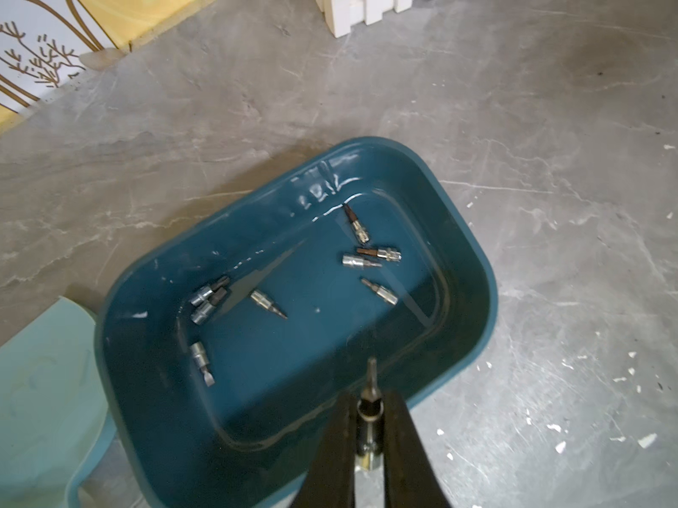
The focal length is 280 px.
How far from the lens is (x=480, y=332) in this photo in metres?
0.177

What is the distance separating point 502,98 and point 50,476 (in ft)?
1.641

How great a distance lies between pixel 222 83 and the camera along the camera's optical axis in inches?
11.99

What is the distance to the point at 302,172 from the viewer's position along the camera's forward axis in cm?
20.7

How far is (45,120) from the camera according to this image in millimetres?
312

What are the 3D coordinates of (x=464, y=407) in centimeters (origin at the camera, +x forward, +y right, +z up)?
(22.9, 10.5, -11.8)

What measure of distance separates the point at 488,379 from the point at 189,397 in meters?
0.243

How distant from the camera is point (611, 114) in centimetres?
26.1

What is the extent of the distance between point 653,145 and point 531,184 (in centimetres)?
13.4

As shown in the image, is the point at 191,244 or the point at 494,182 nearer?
the point at 191,244

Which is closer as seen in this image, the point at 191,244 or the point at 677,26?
the point at 191,244

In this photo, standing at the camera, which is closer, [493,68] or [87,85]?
[493,68]

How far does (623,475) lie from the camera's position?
208 mm

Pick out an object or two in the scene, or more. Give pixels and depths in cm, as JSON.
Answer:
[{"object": "desk", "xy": [573, 132], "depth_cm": 26.1}, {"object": "storage box", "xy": [291, 387], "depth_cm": 24.1}]

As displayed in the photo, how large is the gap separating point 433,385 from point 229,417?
168 millimetres

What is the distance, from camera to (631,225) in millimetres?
240

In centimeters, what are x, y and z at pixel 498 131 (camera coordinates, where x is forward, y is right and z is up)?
(26.9, 16.1, 11.6)

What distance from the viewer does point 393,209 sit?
0.843 ft
